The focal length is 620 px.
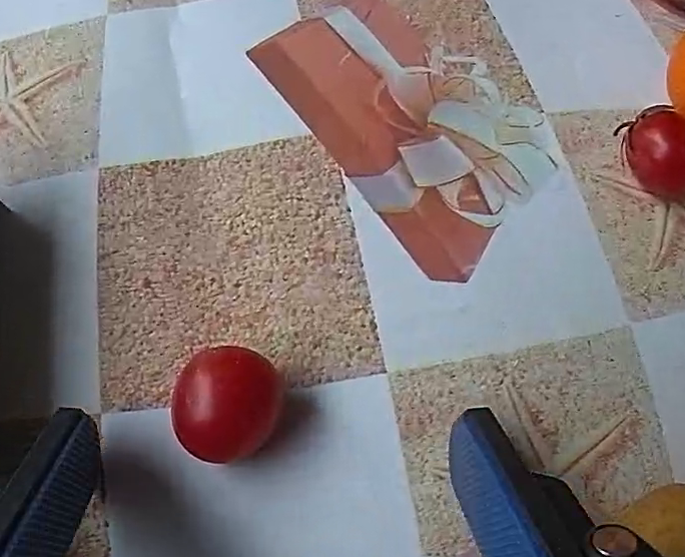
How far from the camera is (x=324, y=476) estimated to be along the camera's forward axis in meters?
0.122

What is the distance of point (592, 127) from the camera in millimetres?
167

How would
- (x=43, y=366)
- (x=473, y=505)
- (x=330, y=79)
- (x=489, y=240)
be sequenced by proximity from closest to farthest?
1. (x=473, y=505)
2. (x=43, y=366)
3. (x=489, y=240)
4. (x=330, y=79)

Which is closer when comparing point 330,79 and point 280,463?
point 280,463

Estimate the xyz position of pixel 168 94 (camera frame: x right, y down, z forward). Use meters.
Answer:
(-0.048, -0.052, 0.164)

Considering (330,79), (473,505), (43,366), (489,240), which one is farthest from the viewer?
(330,79)

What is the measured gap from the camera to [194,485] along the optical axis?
11.9 centimetres

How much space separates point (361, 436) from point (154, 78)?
11.5 cm

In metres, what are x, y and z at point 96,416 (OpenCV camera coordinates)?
(-0.052, 0.030, 0.124)

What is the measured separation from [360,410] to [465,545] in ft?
0.119

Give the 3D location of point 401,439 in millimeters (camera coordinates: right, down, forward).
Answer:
(13, 33, 126)

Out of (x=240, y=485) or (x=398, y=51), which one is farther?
(x=398, y=51)

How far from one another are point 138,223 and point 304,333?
0.050 m

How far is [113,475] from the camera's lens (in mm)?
119

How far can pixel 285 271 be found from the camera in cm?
14.2

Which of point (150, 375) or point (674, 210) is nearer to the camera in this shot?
point (150, 375)

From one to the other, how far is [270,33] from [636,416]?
0.146m

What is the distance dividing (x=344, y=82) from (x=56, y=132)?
83 mm

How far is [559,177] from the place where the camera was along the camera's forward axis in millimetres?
158

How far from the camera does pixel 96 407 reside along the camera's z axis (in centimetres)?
12.4

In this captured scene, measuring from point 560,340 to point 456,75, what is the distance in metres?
0.082

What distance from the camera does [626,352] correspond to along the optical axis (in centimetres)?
13.7

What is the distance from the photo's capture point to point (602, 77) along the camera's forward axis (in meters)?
0.177
